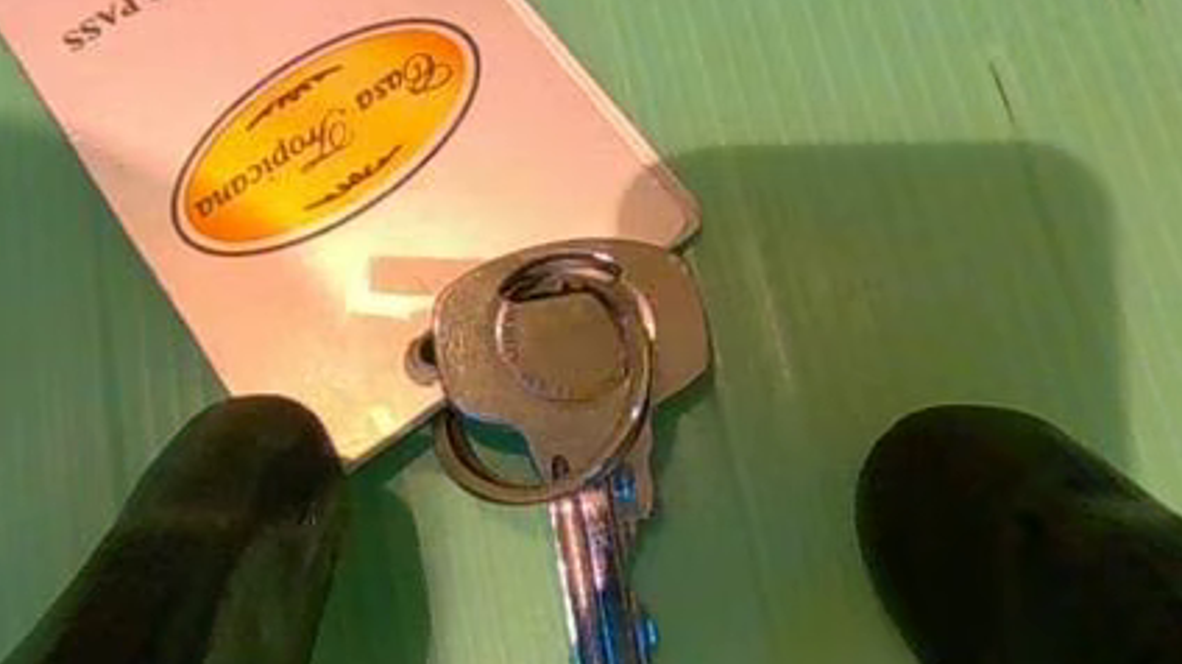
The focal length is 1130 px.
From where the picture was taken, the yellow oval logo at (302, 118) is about 12.0 centimeters away.
